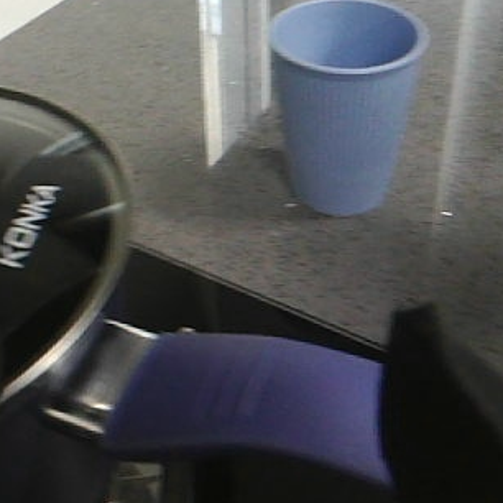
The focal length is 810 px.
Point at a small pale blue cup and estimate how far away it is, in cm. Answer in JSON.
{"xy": [347, 55], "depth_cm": 47.4}
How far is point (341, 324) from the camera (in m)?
0.406
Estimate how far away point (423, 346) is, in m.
0.100
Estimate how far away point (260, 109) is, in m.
0.565
